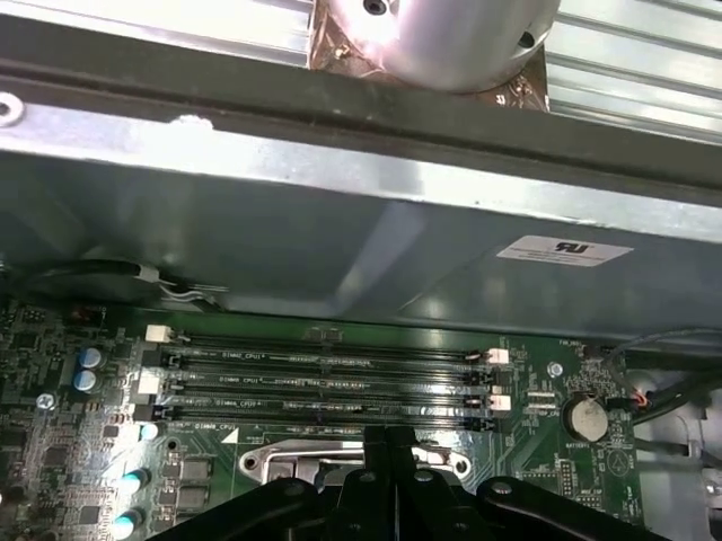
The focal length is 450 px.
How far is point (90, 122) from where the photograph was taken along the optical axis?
5.8 cm

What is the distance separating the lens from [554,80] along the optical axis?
0.31 m

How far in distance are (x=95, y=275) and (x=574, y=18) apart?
1.184 feet

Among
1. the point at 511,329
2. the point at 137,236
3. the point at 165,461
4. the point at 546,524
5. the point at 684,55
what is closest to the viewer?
the point at 546,524

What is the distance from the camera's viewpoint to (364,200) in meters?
0.07

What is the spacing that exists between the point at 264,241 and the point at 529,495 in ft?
0.30

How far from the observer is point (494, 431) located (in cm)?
19.7

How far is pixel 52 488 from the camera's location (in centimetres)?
17.0

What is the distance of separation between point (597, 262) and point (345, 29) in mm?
219

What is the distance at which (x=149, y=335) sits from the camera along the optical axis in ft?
0.58

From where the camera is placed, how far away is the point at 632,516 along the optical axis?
215mm

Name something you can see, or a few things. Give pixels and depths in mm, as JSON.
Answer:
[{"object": "coin battery", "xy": [587, 418], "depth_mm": 217}, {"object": "case wall", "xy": [340, 227], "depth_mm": 110}]

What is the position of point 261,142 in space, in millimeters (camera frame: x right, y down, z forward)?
(-14, -19, 62)

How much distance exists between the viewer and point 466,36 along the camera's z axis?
0.797 ft

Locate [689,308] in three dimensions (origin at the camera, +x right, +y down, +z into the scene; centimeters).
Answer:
(12.6, 1.2, 16.8)

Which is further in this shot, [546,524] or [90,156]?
[546,524]

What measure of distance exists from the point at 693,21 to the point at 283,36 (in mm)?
324

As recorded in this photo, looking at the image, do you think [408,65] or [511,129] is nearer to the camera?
[511,129]
